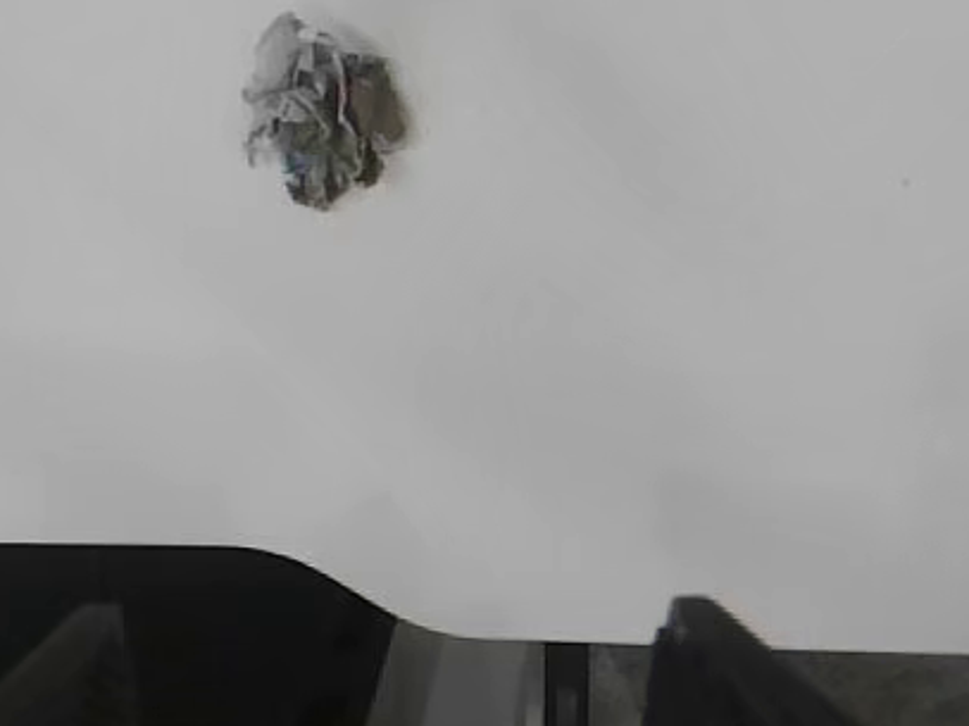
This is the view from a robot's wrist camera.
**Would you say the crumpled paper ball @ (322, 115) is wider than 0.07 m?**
No.

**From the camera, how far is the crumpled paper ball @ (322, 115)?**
24.6 cm, roughly.

